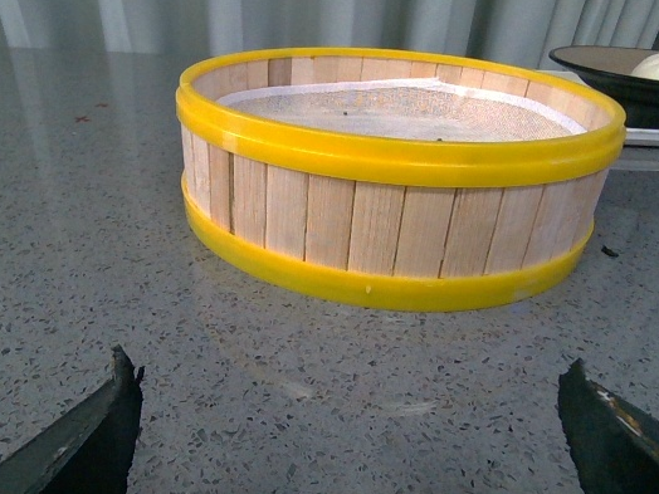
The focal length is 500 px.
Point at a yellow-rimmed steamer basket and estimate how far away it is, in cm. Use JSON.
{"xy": [352, 219], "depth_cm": 18.2}
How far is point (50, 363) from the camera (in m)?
0.17
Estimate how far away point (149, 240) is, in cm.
23.9
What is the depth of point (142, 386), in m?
0.16
